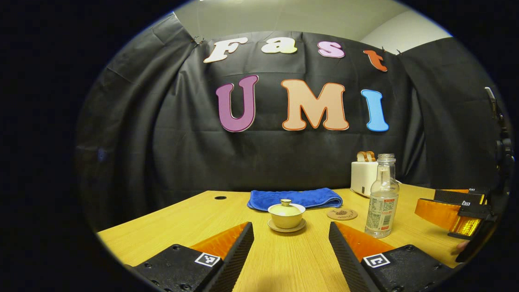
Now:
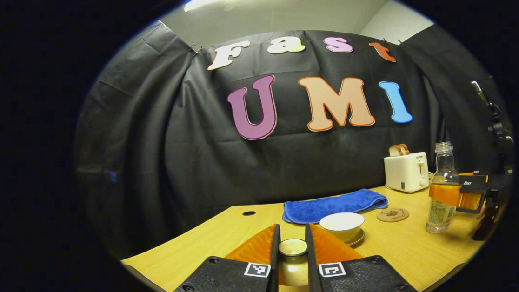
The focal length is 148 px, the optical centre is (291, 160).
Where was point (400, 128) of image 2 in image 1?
[373, 135]
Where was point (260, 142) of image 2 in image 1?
[239, 134]
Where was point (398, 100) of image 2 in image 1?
[377, 109]
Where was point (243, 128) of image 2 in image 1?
[226, 120]
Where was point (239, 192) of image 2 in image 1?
[215, 178]
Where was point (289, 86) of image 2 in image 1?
[273, 86]
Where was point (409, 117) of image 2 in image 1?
[385, 126]
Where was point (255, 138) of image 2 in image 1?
[234, 131]
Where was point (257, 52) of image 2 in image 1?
[252, 50]
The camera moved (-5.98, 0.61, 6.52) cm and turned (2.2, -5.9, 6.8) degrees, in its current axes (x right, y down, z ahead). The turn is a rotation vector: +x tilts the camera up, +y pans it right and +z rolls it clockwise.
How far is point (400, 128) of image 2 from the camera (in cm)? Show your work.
In image 1: (373, 135)
Lens distortion: too large to triangulate
Depth ≈ 59.7 cm
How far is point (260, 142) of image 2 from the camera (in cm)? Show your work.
In image 1: (239, 134)
Lens distortion: too large to triangulate
Depth ≈ 65.2 cm
